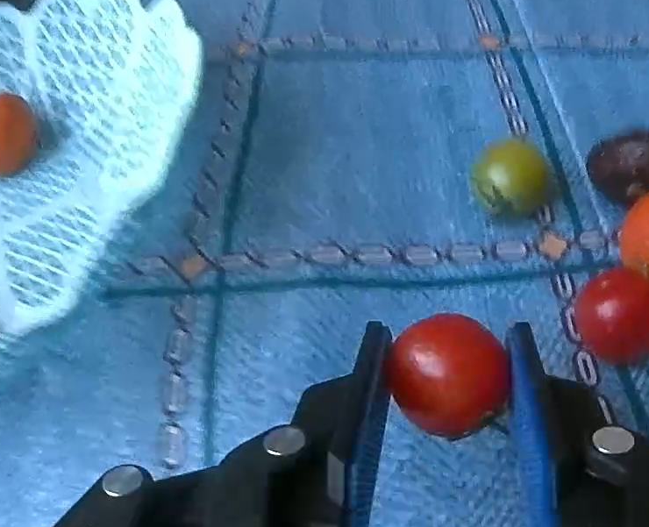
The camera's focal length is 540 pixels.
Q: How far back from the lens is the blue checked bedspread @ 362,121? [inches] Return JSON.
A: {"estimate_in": 8.8}
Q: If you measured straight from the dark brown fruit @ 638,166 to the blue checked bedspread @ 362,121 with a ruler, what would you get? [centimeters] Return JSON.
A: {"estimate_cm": 11.4}
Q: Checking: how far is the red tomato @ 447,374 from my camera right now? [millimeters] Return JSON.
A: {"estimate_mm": 108}
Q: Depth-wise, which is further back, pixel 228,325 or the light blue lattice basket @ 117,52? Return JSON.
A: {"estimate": "light blue lattice basket @ 117,52"}
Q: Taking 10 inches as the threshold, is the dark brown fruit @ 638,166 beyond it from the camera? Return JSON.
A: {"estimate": false}
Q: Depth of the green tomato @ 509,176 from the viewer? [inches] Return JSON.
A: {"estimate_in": 6.9}
